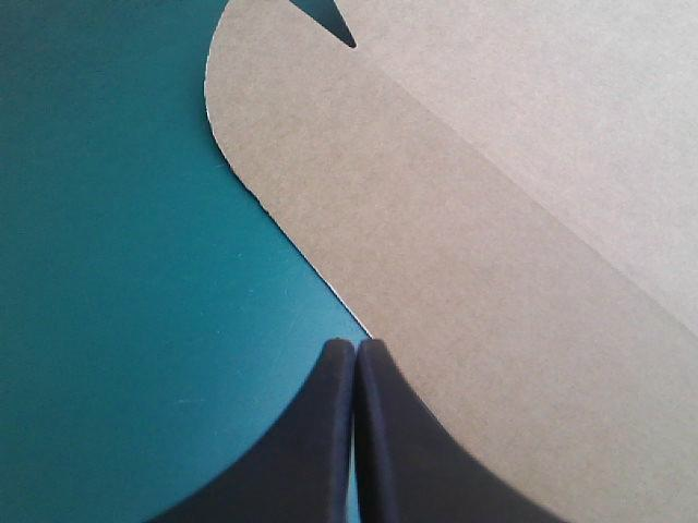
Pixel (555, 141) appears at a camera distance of 12.3 in.
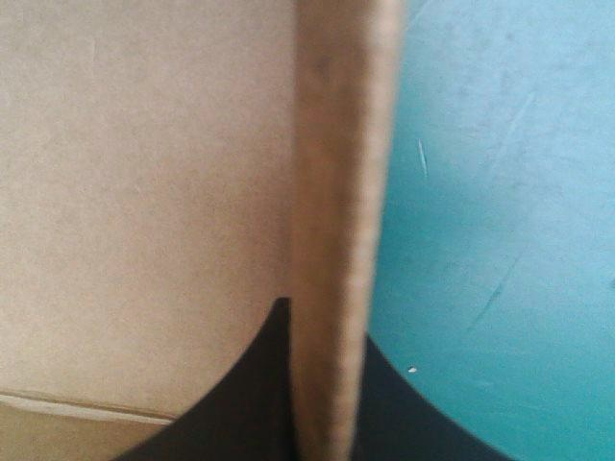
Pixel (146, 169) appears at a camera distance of 6.5 in.
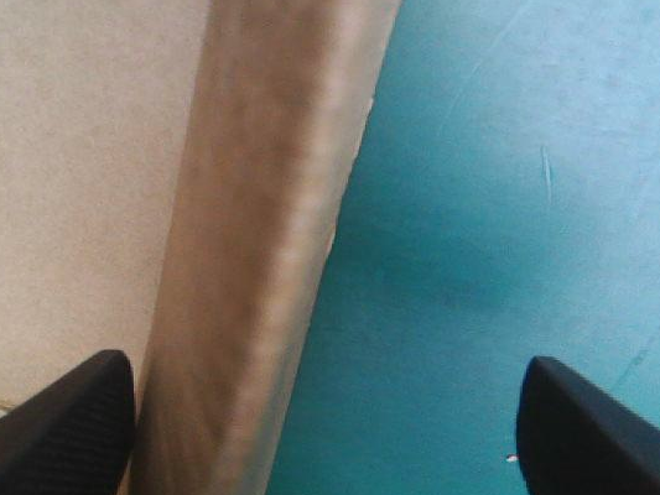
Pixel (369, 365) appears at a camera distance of 6.6 in.
